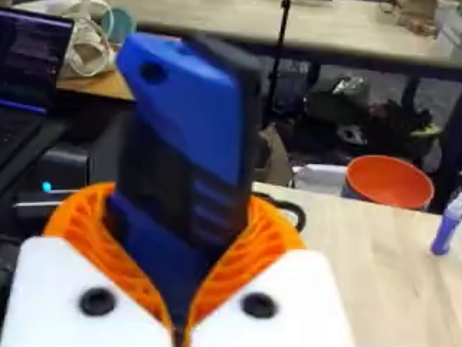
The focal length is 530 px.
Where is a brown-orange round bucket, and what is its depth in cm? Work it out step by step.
Location: (385, 182)
Endpoints: (348, 172), (433, 190)
Span in the image = sqrt((433 - 348)**2 + (190 - 172)**2) = 87 px
Actual span ~ 14.9 cm
Distance from the camera = focal length * actual span / span in the image = 530 * 14.9 / 87 = 90.8 cm
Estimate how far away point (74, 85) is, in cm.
134.6
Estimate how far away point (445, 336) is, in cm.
63.4
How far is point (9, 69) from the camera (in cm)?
98.3
